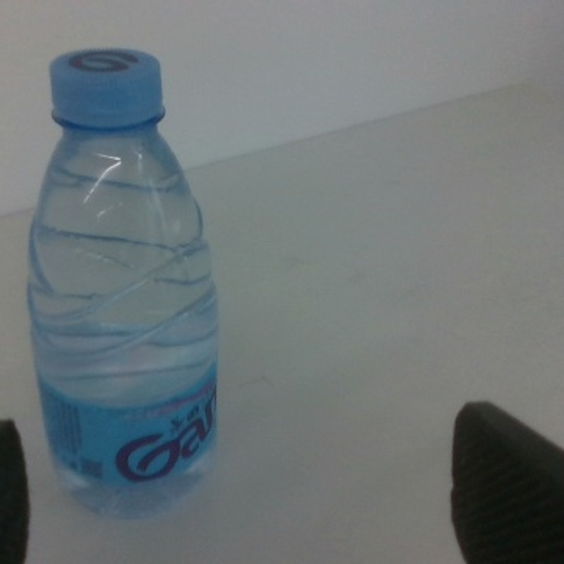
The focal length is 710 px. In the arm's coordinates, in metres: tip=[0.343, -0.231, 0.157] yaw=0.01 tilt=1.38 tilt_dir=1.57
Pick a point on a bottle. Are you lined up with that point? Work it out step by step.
Bottle: pixel (121, 282)
Where the gripper would land if it went straight down: below the picture
Gap right in the picture ≈ -0.033 m
Gap up in the picture ≈ 0.100 m
Picture right, in the arm's axes = (cos(yaw), sin(yaw)) = (cos(0.01), sin(0.01)) = (1.000, 0.010)
Picture up, in the arm's axes = (-sin(yaw), cos(yaw)) = (-0.010, 1.000)
Move = gap right · picture right + gap up · picture up = -0.033 · (1.000, 0.010) + 0.100 · (-0.010, 1.000) = (-0.034, 0.100) m
Target = tip + move = (0.343, -0.231) + (-0.034, 0.100) = (0.309, -0.131) m
Length of the move = √((-0.034)² + 0.100²) = 0.106 m
Lined up (within 0.02 m)? 0.106 ≥ 0.02, so no
